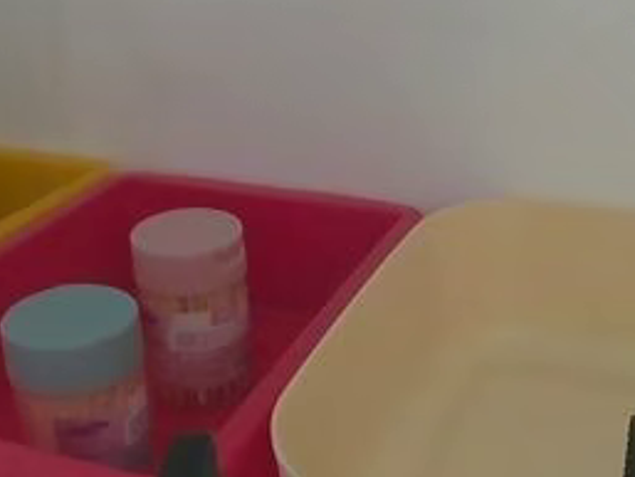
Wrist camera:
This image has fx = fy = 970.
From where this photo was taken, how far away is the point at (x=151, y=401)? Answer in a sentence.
I'd say 44.5 cm.
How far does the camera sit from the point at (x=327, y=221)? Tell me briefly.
Depth: 49.4 cm.
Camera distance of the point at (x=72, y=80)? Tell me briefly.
55.3 cm.
